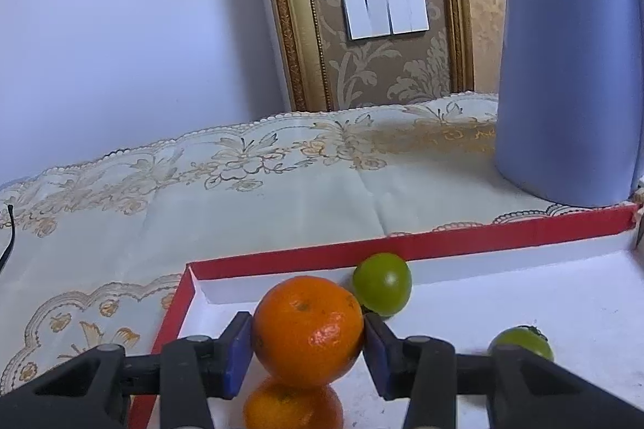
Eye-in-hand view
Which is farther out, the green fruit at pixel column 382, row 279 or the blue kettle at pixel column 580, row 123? the blue kettle
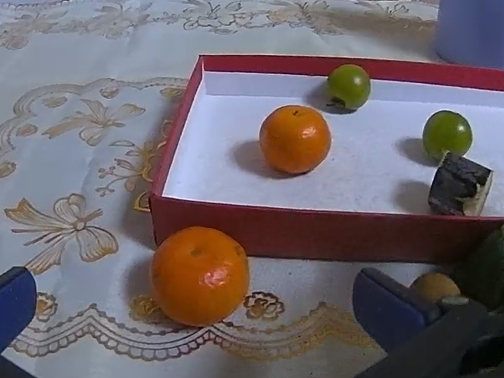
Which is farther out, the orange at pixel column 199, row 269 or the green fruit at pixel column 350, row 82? the green fruit
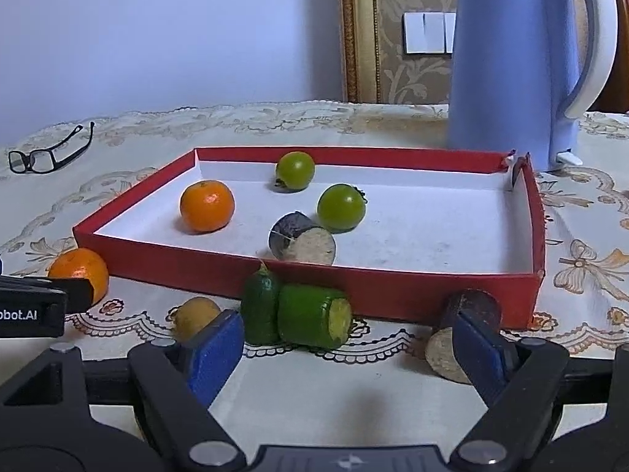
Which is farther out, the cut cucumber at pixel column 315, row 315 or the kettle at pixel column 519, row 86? the kettle
